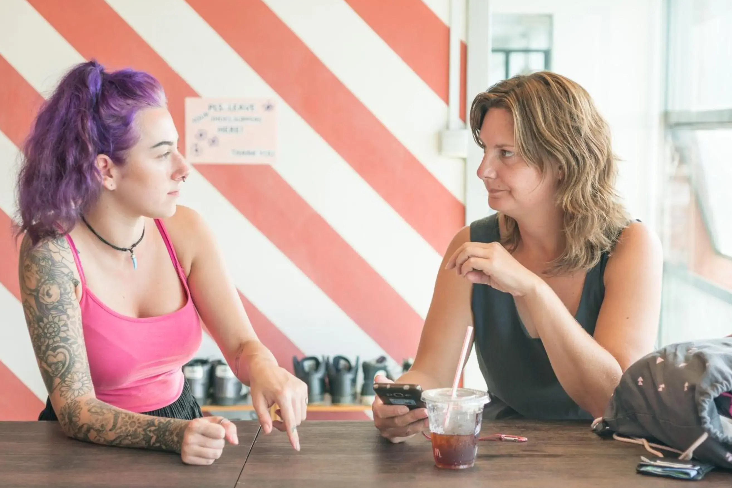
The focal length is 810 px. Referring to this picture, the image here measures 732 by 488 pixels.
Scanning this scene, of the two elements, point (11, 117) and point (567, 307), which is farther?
point (11, 117)

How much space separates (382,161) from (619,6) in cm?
108

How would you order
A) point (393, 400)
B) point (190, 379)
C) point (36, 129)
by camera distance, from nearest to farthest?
1. point (393, 400)
2. point (36, 129)
3. point (190, 379)

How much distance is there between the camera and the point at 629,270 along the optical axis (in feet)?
5.72

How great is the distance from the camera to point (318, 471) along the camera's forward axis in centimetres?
128

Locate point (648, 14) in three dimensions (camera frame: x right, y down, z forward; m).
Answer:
(1.09, -0.89, 3.15)

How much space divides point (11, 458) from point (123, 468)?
0.21 meters

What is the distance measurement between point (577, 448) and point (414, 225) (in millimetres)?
1747

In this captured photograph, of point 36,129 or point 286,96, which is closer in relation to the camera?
point 36,129

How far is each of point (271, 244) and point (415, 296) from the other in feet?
1.91

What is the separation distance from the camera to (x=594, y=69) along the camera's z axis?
10.3 feet

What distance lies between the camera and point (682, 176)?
128 inches

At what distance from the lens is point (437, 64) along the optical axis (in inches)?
119

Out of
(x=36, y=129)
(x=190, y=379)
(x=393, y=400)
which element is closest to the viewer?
(x=393, y=400)

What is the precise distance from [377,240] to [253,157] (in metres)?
0.56

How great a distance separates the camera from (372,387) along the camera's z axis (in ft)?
8.92

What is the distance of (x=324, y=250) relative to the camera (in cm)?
308

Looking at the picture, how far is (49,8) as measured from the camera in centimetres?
298

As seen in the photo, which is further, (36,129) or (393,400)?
(36,129)

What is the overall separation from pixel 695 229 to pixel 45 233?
2.52 meters

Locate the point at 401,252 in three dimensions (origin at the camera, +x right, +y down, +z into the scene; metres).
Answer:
(0.14, 0.03, 3.09)

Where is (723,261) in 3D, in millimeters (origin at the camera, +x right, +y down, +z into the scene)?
(1402, 67, 3224)

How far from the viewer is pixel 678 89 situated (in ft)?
10.5
